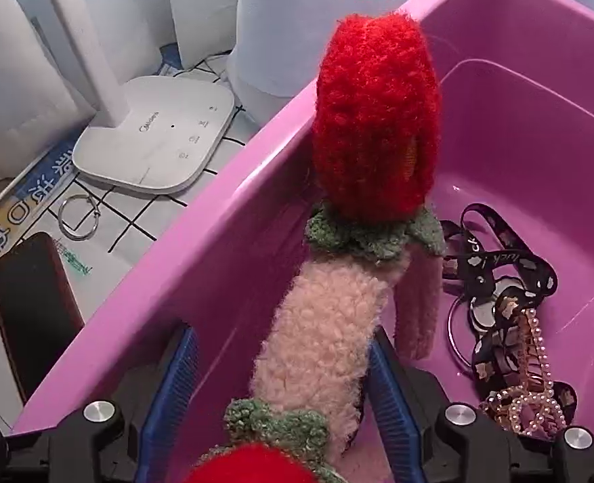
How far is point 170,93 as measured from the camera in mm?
394

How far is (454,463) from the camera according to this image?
68 mm

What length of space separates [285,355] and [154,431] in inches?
1.71

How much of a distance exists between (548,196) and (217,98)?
31.3 centimetres

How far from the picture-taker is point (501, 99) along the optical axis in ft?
0.85

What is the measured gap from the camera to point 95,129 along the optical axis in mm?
381

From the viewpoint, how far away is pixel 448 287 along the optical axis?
29.3 centimetres

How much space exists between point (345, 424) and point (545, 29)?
9.84 inches

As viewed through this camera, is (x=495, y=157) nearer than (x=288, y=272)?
No

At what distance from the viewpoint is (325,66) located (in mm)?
103

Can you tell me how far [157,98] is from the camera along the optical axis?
0.39m

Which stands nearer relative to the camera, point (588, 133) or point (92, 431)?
point (92, 431)

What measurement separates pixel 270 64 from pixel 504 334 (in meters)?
0.25

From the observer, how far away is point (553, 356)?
10.43 inches

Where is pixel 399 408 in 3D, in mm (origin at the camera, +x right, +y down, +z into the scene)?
(23, 36, 84)

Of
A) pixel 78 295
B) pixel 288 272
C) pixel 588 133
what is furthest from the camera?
pixel 78 295

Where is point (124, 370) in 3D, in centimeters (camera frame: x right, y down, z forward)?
(-4.6, 3.5, 10.1)

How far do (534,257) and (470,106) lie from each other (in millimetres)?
123

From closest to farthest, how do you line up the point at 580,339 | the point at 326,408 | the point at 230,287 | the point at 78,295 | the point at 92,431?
the point at 92,431
the point at 326,408
the point at 230,287
the point at 580,339
the point at 78,295

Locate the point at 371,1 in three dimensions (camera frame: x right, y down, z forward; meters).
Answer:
(0.051, -0.159, 0.242)

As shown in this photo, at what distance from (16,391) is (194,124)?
28.7cm

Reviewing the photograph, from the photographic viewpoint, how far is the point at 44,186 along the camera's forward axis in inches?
14.59

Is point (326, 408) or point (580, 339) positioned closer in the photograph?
point (326, 408)
